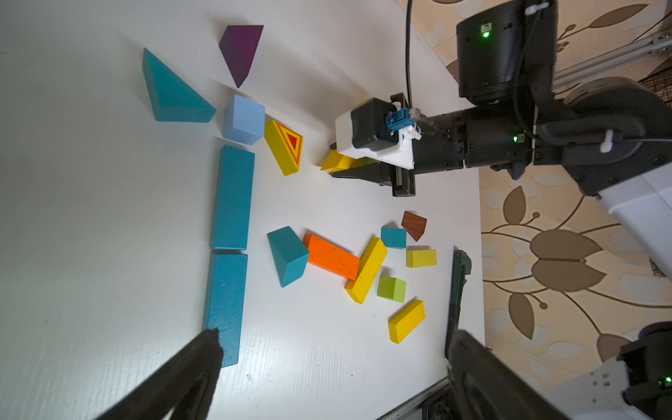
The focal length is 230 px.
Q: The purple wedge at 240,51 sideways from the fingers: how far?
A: Maybe 0.089 m left.
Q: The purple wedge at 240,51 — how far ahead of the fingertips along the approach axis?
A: 0.195 m along the approach axis.
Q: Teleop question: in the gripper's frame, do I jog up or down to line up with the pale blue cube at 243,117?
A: Go up.
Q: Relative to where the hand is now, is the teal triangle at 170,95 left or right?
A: The answer is left.
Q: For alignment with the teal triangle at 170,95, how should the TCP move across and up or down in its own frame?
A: It's 0.125 m left and 0.080 m up in the gripper's frame.
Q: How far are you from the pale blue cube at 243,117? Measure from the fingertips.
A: Distance is 0.193 m.
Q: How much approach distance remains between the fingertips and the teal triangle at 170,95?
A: About 0.133 m.
